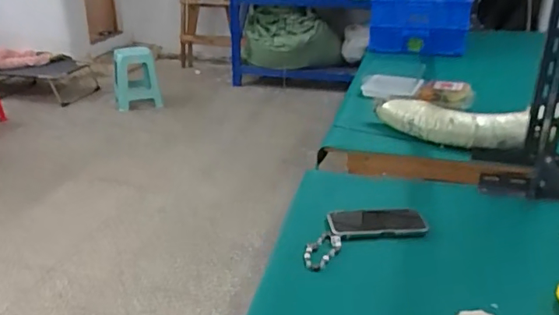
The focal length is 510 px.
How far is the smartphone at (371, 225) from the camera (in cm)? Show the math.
Edge pixels: (327, 225), (425, 221)
Actual size across the view ≈ 17.8 cm
Apparent size = √((425 - 327)² + (225 - 221)²) = 98 px
Depth = focal length × actual size / apparent size = 510 × 17.8 / 98 = 92.6 cm
